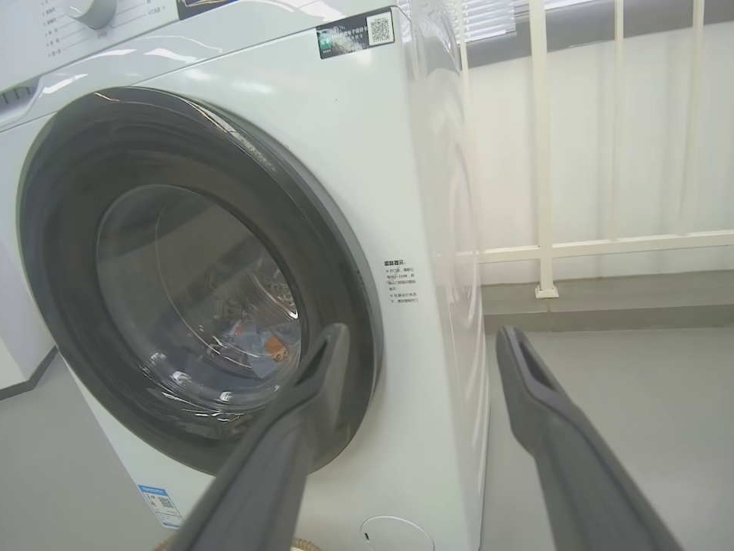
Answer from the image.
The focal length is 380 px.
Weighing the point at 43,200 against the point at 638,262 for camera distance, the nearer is the point at 43,200.
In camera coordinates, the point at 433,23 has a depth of 15.5in.
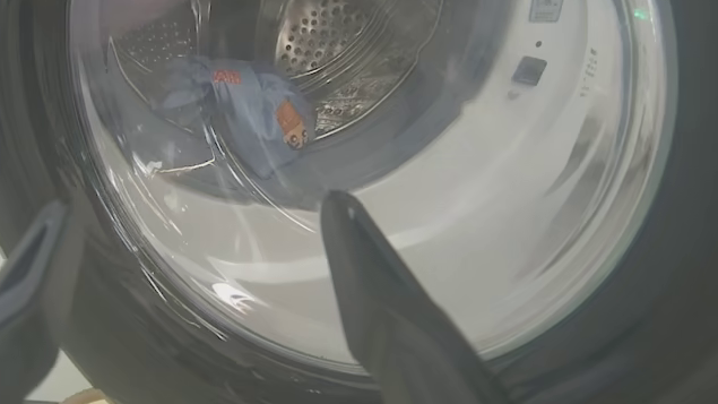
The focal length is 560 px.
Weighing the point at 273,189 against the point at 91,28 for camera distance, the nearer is the point at 91,28.
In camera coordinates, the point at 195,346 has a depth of 13.2in.
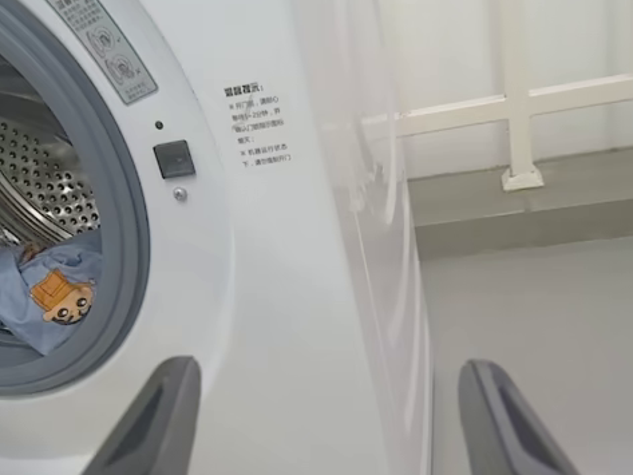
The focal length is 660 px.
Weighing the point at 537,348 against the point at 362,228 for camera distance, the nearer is the point at 362,228.
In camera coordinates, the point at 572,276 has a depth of 40.5in.
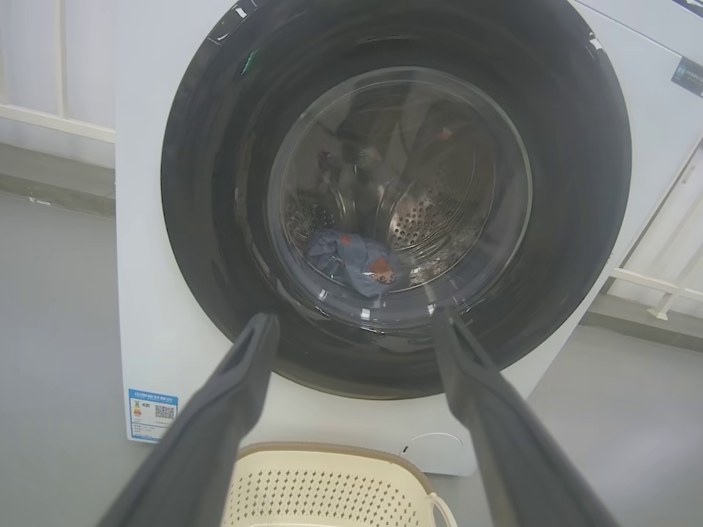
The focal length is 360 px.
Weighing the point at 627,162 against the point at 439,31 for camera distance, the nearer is the point at 439,31.
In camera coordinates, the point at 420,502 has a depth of 18.0in.
